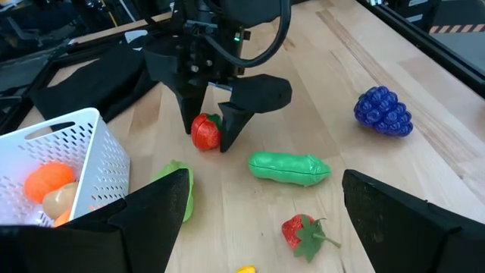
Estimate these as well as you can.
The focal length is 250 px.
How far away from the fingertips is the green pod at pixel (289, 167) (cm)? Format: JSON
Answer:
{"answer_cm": 14.9}
